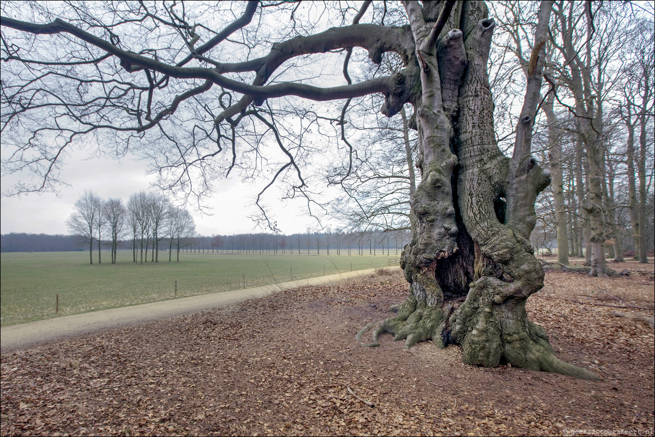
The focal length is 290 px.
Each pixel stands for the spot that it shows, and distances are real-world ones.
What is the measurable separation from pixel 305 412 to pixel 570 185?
61.7 ft

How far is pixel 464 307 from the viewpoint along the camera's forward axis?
3.69 metres

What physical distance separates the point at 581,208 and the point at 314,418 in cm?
1254

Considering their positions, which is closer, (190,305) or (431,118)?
(431,118)

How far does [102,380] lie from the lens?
153 inches

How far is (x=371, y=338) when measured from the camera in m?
4.20

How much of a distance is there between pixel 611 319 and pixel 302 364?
5933 millimetres

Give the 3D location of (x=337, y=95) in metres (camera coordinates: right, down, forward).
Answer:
(0.19, -2.47, 5.78)

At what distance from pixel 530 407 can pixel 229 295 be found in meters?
14.7

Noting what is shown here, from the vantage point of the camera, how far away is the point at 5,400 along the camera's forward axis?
3.69 meters

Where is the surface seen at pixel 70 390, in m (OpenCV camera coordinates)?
(-3.31, 2.22, 3.72)

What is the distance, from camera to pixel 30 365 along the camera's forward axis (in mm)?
4984

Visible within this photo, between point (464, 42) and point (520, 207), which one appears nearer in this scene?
point (520, 207)

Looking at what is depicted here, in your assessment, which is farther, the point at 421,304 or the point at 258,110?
the point at 258,110

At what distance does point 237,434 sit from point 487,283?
3.14m

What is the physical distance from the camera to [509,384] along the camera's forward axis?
294cm

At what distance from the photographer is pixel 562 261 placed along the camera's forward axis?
14.3 m

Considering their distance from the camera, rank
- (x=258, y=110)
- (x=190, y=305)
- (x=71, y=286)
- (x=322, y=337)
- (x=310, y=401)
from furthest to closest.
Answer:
(x=71, y=286)
(x=190, y=305)
(x=258, y=110)
(x=322, y=337)
(x=310, y=401)

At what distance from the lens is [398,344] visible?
3912mm

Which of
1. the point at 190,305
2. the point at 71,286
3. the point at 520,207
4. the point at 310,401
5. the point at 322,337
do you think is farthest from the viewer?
the point at 71,286

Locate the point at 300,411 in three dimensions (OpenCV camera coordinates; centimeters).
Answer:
(-25, 179, 268)

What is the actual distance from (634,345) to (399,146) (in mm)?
8398

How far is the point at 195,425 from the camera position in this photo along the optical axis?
2.60 m
